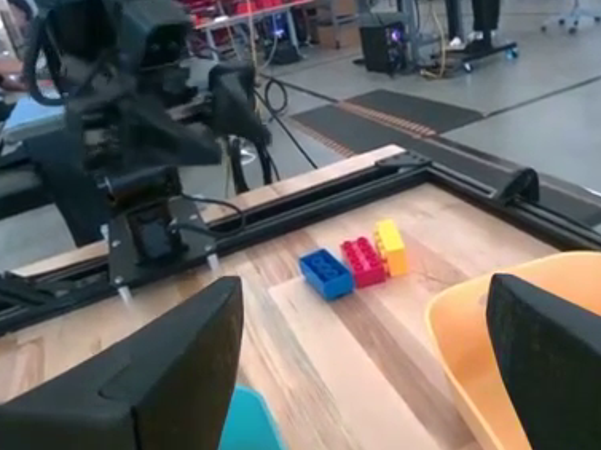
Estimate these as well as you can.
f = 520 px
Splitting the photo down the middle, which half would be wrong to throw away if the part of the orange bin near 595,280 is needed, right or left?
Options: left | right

right

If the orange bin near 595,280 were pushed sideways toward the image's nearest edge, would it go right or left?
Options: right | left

right

